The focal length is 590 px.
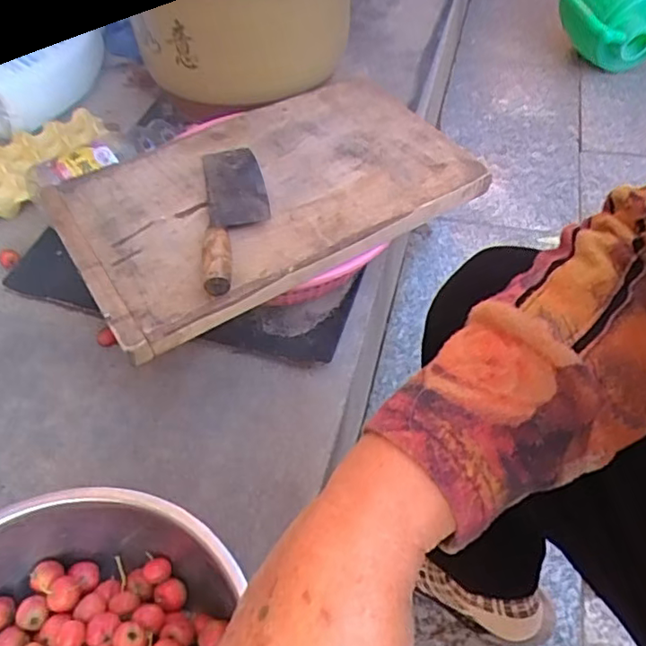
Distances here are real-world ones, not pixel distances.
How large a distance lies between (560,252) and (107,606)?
440 millimetres

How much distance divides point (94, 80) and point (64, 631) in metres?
0.857

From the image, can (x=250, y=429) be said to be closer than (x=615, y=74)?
Yes

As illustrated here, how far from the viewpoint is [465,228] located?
1.113 m

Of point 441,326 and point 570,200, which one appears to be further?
point 570,200

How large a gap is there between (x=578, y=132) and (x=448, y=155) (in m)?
0.785

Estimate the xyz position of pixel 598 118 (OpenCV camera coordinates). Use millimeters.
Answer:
(633, -468, 1358)

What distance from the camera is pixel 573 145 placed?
128.6 centimetres

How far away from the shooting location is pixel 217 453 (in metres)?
0.618

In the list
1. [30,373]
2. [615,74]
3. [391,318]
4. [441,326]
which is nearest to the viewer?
[441,326]

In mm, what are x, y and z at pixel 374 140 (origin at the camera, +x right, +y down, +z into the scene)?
(63, -224, 725)

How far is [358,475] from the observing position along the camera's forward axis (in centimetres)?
24.5

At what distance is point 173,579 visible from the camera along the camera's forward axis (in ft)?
1.677

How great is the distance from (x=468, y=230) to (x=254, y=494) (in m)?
0.715

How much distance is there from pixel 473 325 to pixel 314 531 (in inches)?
5.07

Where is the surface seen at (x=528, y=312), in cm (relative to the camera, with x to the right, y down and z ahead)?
(9.8, -0.5, 28.2)

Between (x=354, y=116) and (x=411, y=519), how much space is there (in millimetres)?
619

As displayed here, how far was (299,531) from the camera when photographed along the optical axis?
243 mm

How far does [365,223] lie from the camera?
636mm

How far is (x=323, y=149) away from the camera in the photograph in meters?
0.710

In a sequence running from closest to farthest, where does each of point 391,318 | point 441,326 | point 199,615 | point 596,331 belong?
point 596,331 < point 441,326 < point 199,615 < point 391,318

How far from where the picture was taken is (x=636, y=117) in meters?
1.344

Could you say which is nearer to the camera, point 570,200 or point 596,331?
point 596,331
